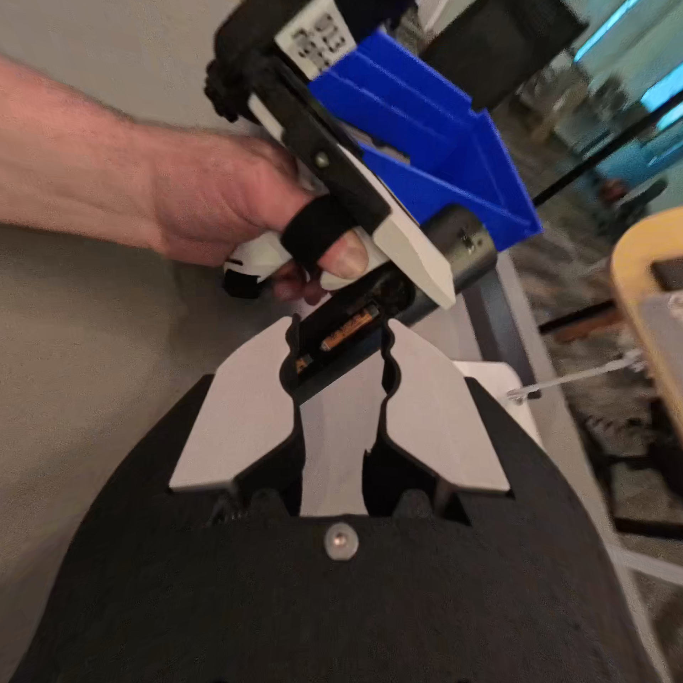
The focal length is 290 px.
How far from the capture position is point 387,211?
125 mm

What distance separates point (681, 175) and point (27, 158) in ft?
21.697

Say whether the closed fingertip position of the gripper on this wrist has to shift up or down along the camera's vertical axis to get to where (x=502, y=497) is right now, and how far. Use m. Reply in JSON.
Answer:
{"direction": "down", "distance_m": 0.042}

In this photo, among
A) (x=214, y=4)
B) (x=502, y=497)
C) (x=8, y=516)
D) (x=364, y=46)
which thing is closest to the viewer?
(x=502, y=497)

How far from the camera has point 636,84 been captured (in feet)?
13.791

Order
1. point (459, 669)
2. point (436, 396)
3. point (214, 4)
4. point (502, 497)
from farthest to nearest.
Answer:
point (214, 4), point (436, 396), point (502, 497), point (459, 669)

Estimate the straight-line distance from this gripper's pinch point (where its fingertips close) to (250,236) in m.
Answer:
0.070

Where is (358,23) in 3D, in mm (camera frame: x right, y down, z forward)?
(8, -160, 144)

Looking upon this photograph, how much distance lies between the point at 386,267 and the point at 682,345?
189mm

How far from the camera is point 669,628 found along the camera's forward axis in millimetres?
1729

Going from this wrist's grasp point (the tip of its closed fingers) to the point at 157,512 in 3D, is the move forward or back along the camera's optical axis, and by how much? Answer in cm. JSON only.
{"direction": "back", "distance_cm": 8.7}

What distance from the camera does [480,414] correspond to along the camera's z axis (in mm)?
80

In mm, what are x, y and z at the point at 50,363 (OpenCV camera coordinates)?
(-156, 12, 153)

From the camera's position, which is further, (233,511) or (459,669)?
(233,511)

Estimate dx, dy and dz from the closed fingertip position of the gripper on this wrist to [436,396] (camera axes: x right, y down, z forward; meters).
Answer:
(0.028, 0.025, -0.059)

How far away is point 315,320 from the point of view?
168 mm

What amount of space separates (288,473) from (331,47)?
206 millimetres

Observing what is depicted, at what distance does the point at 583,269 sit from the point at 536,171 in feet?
4.703

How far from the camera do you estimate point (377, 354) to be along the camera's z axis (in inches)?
10.84

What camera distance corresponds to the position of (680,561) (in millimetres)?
2108

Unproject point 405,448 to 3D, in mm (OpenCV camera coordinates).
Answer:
(16, 26, 70)

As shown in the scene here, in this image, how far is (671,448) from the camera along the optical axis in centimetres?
130.9

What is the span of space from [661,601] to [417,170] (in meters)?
3.061

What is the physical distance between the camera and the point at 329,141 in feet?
0.385

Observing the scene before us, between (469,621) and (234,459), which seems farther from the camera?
(234,459)

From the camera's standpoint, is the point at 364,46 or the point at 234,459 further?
the point at 364,46

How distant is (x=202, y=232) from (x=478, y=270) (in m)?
0.147
